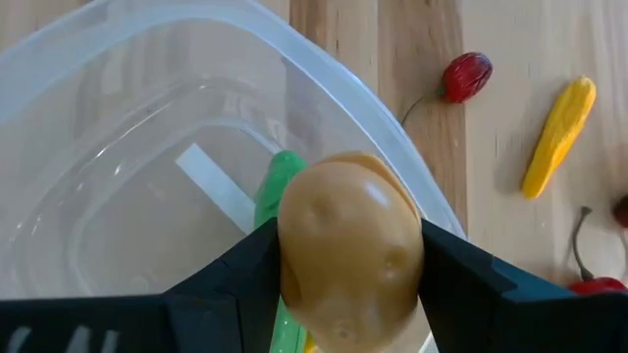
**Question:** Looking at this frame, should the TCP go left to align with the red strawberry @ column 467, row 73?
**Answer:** no

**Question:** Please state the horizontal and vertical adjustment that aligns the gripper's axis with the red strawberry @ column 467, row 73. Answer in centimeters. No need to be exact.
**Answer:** 5 cm right / 5 cm up

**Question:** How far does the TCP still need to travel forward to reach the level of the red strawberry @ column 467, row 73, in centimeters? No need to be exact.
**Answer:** 5 cm

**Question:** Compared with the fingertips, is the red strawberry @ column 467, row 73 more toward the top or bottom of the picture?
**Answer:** top

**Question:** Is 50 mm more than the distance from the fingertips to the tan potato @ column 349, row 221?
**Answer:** yes

